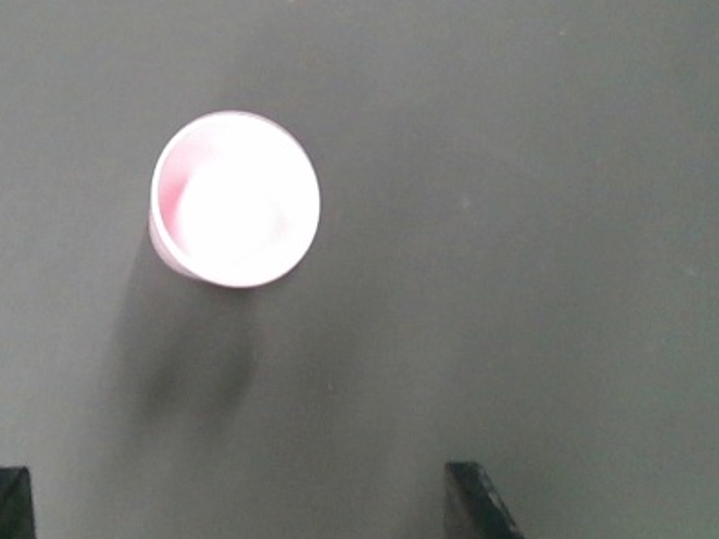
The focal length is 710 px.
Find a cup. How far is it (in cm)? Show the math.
Pixel: (230, 228)
Edge pixels: (151, 198), (318, 198)
Size in pixels = 318 − 151 = 167 px
Real size ≈ 7.9 cm
Distance from the camera = focal length × real size / size in pixels = 710 × 7.9 / 167 = 33.6 cm
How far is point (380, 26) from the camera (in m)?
0.440
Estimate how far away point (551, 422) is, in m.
0.443
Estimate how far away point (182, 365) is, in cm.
37.6
